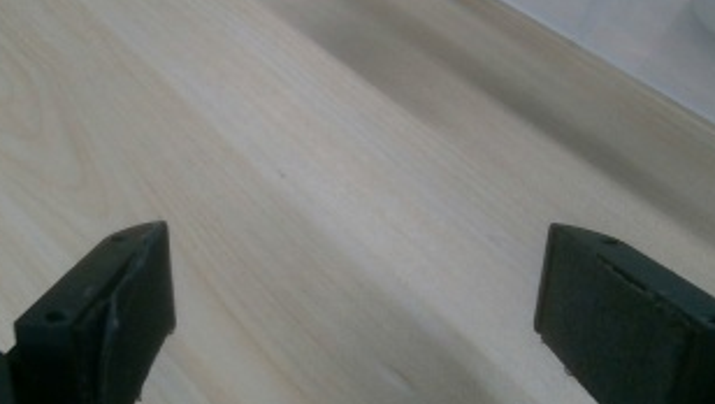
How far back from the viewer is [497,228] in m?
0.152

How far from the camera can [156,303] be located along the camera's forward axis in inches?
3.39

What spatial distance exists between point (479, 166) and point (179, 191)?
0.095 meters

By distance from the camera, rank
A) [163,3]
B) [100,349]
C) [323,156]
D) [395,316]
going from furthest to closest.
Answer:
1. [163,3]
2. [323,156]
3. [395,316]
4. [100,349]

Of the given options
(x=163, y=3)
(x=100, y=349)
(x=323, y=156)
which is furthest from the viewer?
(x=163, y=3)

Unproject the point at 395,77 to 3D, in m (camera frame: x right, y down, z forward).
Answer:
(0.013, -0.042, 0.175)

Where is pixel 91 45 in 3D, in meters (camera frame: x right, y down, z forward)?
(-0.102, -0.060, 0.185)

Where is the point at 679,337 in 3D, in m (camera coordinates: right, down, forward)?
(0.042, 0.018, 0.070)

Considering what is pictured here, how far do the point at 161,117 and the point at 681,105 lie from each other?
169mm

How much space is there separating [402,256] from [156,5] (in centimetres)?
13.8

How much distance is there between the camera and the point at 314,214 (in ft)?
0.506

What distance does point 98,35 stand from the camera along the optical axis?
18.7 cm

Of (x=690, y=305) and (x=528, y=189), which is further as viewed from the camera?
(x=528, y=189)

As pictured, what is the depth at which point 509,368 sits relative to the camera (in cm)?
13.5

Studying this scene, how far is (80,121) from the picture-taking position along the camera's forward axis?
0.171 m

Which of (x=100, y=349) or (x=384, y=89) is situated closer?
(x=100, y=349)

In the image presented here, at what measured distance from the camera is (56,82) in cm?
17.8

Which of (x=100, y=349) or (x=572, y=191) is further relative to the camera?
(x=572, y=191)

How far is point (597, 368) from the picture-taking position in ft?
0.279

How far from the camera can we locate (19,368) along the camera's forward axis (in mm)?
60

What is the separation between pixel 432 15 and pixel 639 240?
0.332ft

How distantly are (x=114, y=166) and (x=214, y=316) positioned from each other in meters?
0.064

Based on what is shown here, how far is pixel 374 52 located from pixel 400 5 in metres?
0.024
